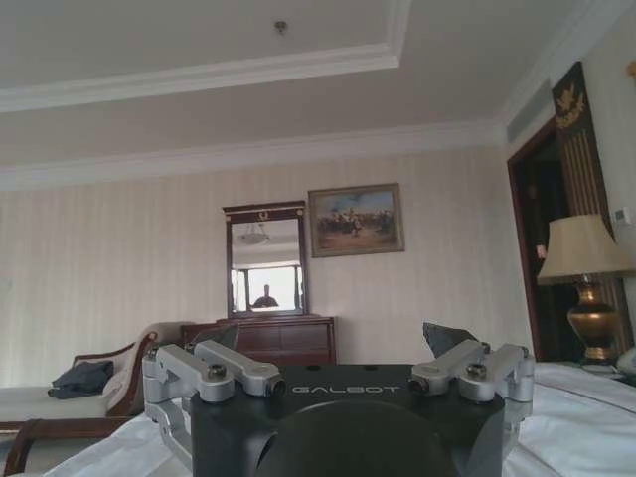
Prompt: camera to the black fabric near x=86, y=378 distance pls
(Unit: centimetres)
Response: Roughly 285.0 centimetres

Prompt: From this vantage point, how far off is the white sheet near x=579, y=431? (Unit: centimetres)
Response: Roughly 72.6 centimetres

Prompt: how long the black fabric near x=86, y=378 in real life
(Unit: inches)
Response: Roughly 16.9 inches

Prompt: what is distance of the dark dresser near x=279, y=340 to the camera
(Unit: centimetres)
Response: Roughly 285.4 centimetres

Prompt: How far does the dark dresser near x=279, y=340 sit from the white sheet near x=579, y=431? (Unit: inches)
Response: Roughly 90.0 inches

